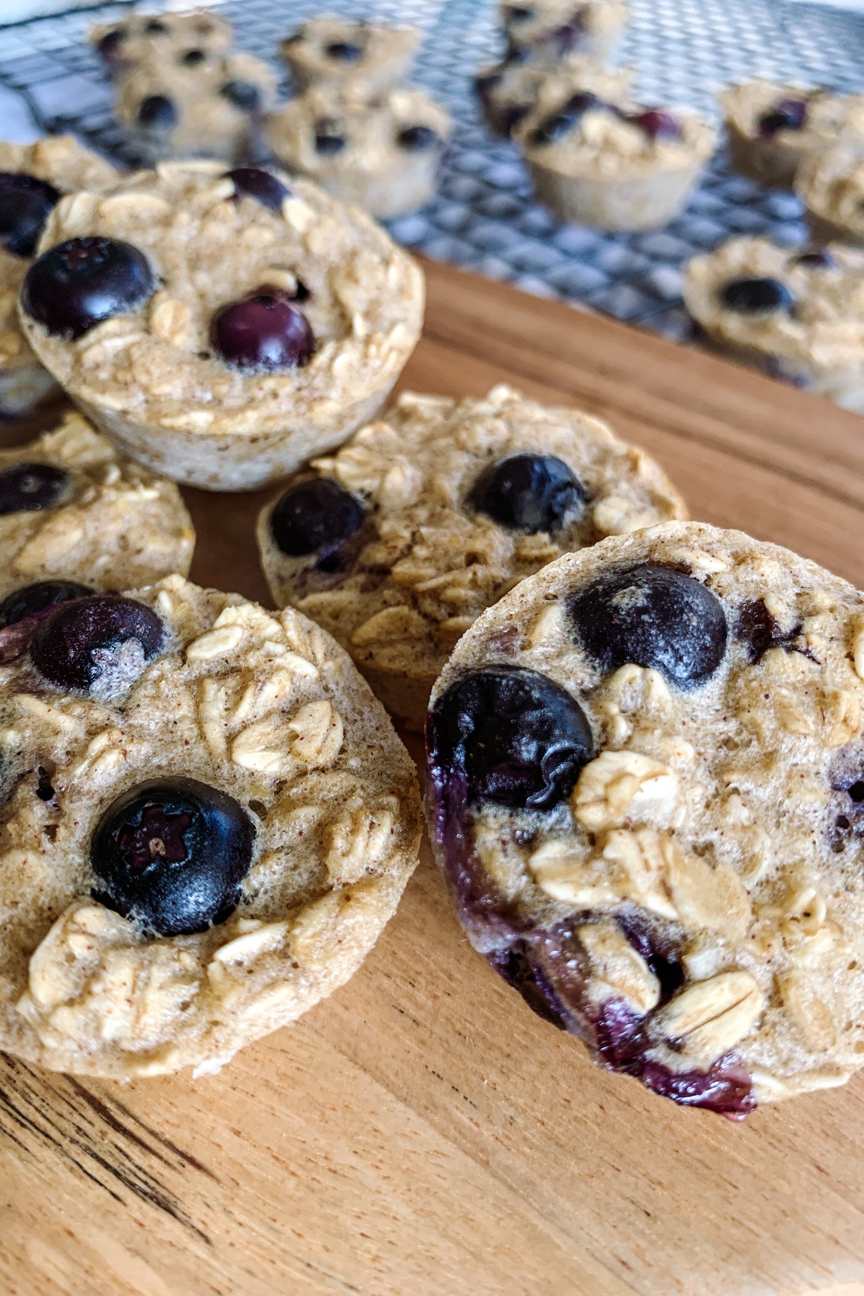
To grasp the blueberry at pixel 509,738, the gripper must open about 0.015m.
The camera is separated from the blueberry at pixel 509,738 by 0.119m.
